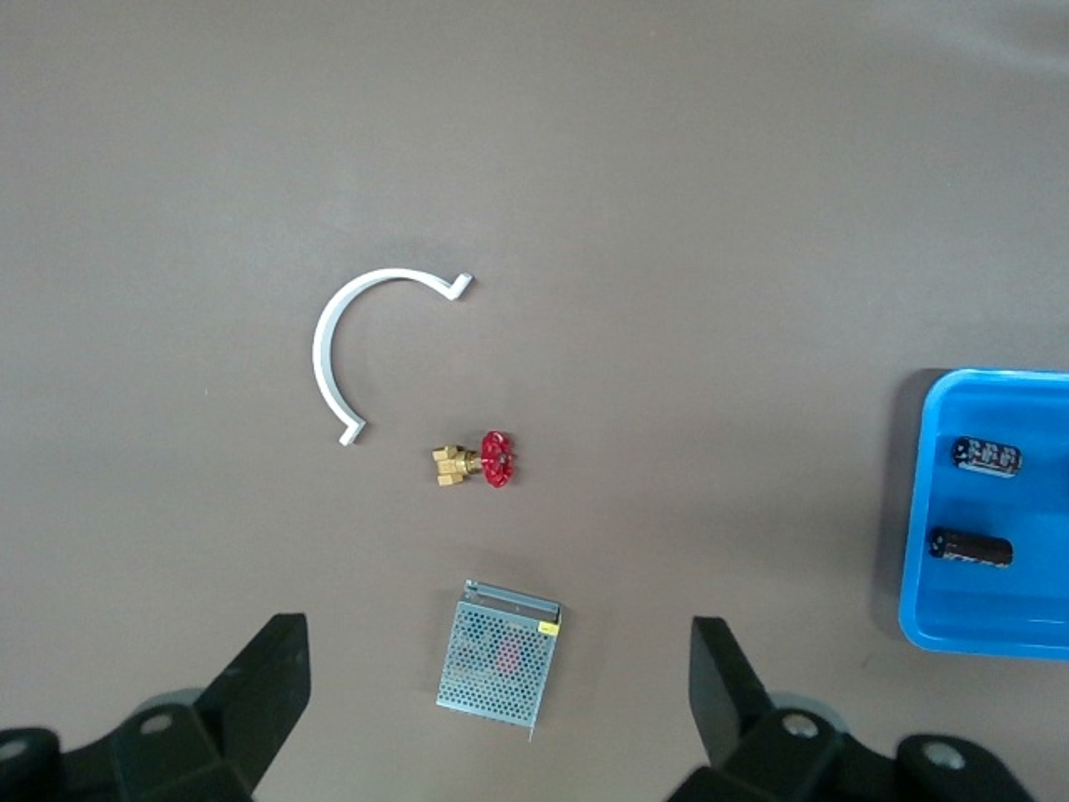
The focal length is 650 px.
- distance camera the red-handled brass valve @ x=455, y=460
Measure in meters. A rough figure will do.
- Maybe 0.61 m.
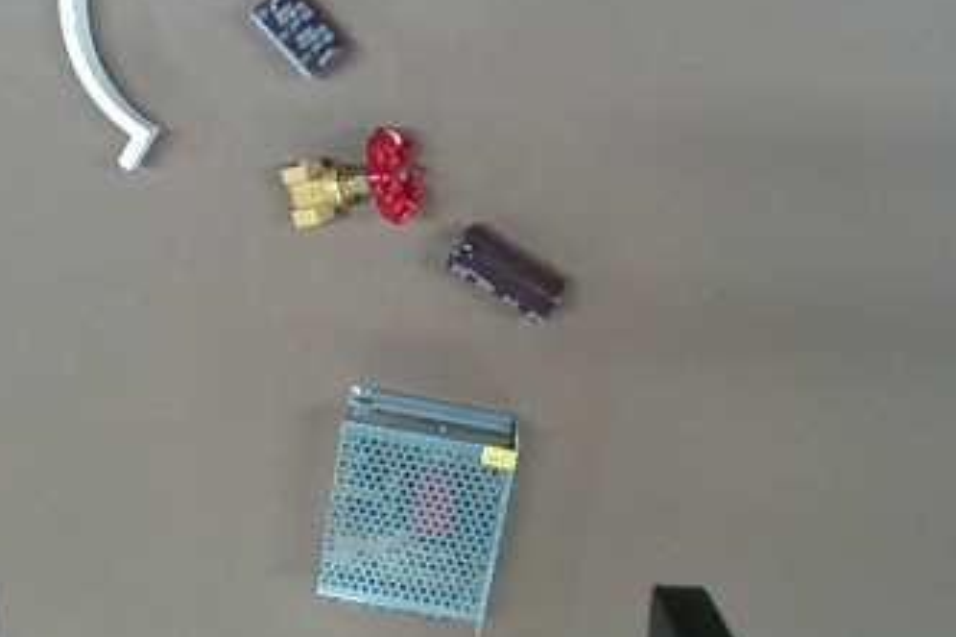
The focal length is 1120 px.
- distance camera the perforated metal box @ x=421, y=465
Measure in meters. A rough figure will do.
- Maybe 0.63 m.
